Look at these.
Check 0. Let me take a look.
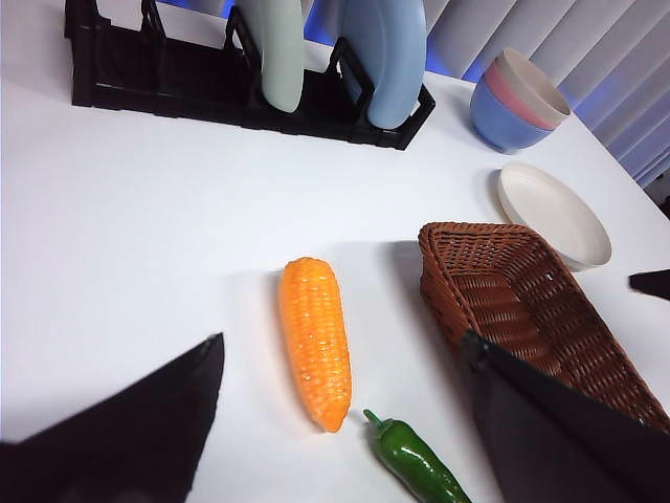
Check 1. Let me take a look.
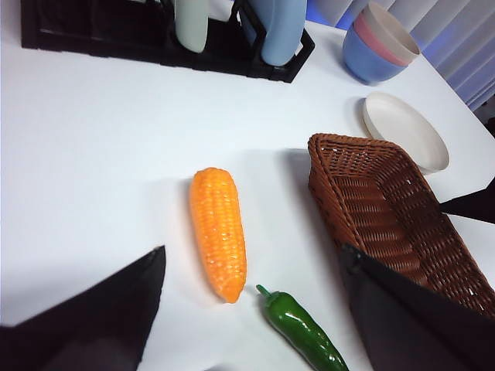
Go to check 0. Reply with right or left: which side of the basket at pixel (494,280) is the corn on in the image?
Left.
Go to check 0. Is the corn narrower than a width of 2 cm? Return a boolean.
False
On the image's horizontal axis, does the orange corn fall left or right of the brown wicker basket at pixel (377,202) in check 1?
Left.
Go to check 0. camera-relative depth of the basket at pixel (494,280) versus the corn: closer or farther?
Farther.
